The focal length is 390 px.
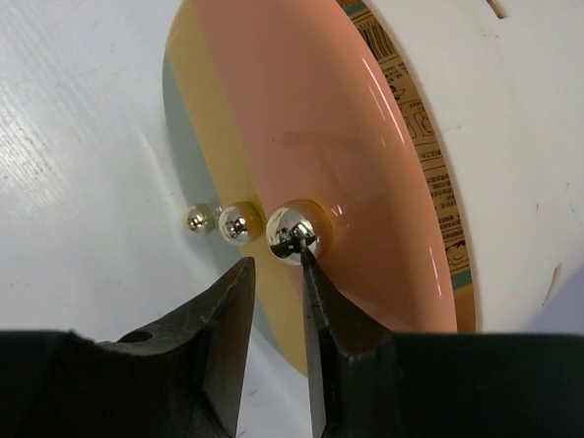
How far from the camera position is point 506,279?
127 millimetres

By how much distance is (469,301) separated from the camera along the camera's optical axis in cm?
12.0

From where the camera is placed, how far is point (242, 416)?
1.133 feet

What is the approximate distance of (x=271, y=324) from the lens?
251 millimetres

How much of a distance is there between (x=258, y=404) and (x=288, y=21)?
333 millimetres

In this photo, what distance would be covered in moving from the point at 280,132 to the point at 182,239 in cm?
20.8

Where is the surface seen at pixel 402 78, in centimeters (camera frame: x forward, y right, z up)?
(10.5, 3.0, 3.9)

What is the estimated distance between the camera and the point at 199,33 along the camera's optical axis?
0.587 feet

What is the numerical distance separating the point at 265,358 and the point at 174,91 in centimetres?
24.4

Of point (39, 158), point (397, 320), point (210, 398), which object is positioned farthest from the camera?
point (39, 158)

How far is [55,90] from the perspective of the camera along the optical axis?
0.905 feet

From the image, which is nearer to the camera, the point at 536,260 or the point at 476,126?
the point at 476,126

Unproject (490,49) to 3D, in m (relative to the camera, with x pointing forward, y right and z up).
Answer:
(0.125, 0.065, 0.055)

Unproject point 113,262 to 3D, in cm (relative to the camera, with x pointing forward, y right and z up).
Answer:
(29.5, -13.7, -3.3)

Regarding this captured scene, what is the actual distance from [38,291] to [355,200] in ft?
0.842

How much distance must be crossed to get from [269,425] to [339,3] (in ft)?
1.176

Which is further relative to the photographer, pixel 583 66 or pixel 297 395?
pixel 297 395

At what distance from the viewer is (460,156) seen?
11.1cm

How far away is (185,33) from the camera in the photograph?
0.630 feet

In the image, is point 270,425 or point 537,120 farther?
point 270,425

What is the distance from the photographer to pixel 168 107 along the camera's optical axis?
26.7cm

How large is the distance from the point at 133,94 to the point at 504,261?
285 millimetres

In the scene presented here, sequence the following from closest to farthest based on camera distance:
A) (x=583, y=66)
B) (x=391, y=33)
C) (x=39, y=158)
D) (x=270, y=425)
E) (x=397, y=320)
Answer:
1. (x=391, y=33)
2. (x=397, y=320)
3. (x=583, y=66)
4. (x=39, y=158)
5. (x=270, y=425)
